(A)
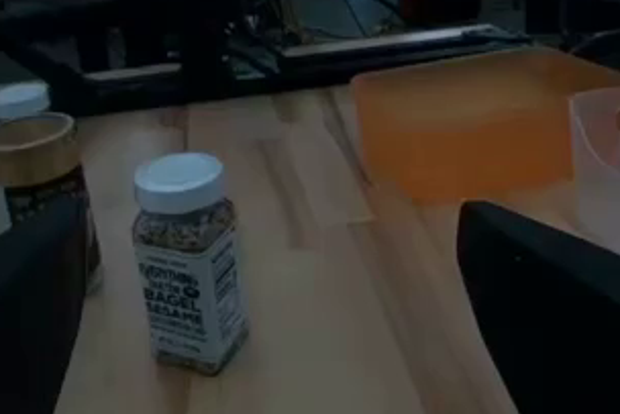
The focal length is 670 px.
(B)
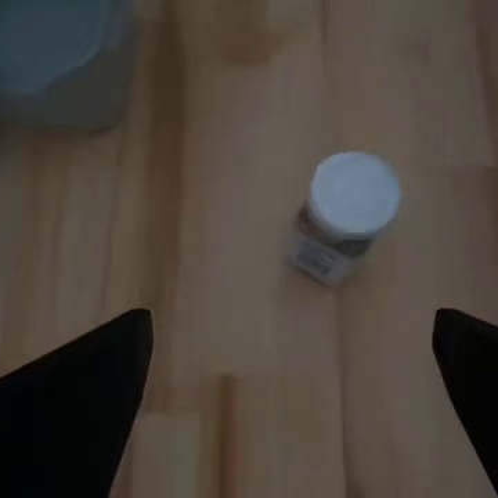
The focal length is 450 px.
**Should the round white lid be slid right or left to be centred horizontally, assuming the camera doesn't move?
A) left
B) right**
A) left

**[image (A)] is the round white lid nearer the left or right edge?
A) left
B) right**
A) left

